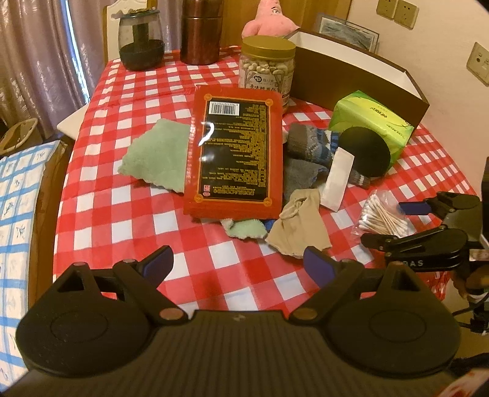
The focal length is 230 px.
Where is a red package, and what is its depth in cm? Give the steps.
Location: (235, 162)
Opposite edges: (188, 150), (282, 155)
Size in pixels = √((282 - 188)² + (155 - 150)²) = 94 px
True size ≈ 10.8 cm
Depth = focal length · true size / size in pixels = 230 · 10.8 / 94 = 26.4 cm
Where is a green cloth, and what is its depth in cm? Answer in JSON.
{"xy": [155, 157], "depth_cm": 26.9}
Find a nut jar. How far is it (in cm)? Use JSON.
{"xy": [267, 65], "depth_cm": 32.1}
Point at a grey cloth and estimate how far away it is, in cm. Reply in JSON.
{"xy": [299, 173], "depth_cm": 29.4}
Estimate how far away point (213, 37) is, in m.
0.491
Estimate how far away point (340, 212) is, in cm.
28.8
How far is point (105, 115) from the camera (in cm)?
37.3
